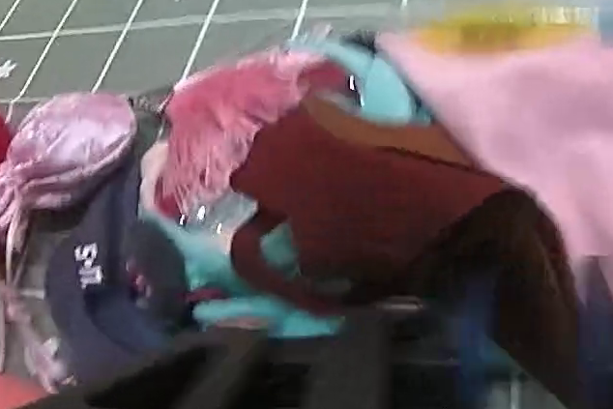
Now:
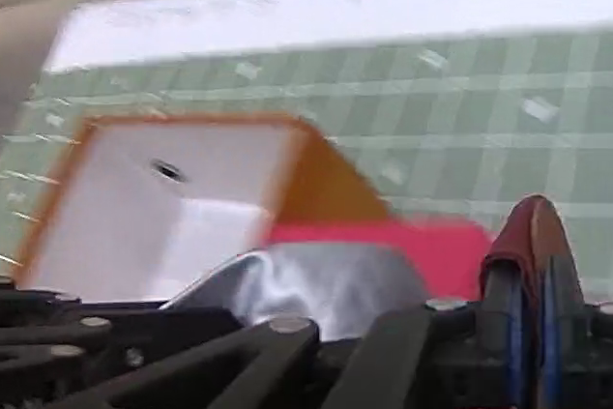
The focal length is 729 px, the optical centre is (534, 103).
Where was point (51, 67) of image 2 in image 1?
out of view
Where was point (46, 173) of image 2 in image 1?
out of view
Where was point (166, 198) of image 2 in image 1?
out of view
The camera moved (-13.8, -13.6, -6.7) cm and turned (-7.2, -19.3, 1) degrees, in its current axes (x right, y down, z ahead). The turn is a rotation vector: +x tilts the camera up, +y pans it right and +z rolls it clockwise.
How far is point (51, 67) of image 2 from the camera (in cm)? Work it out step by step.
In image 1: out of view, so can't triangulate
Depth by eye ≈ 72.5 cm
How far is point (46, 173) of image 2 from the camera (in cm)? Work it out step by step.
In image 1: out of view, so can't triangulate
Depth by eye ≈ 60.0 cm
